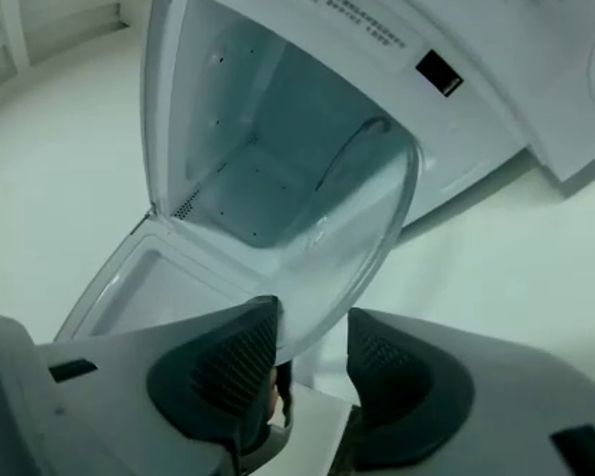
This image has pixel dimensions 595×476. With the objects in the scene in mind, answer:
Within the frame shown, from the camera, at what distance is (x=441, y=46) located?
58 millimetres

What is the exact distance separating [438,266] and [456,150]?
7.8 cm

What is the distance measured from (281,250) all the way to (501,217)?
0.979ft

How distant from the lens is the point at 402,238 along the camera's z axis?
7.16 inches

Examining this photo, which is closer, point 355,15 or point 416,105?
point 355,15

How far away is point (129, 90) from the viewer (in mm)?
821

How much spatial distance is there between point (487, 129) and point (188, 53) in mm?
195

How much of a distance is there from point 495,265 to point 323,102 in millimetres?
348

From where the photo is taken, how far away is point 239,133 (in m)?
0.374

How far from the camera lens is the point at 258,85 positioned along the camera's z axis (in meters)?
0.300

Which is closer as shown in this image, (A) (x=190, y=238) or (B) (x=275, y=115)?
(A) (x=190, y=238)

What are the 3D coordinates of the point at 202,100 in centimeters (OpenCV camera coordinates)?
(-10.2, -13.7, 18.9)

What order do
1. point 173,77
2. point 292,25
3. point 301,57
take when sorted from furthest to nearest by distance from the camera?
1. point 301,57
2. point 173,77
3. point 292,25

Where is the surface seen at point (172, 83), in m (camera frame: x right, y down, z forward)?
(-0.096, -0.109, 0.125)

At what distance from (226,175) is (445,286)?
1.213ft

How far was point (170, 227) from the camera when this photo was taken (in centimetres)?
29.9

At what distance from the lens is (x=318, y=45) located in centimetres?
8.0

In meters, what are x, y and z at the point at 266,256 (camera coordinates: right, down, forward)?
(-0.049, 0.030, 0.347)

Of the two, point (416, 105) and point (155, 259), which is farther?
point (155, 259)

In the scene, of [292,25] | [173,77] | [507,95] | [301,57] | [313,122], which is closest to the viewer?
[507,95]

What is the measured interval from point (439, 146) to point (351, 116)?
0.283 meters

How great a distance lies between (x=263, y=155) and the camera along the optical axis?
444 mm

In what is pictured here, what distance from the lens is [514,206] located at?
8.9cm
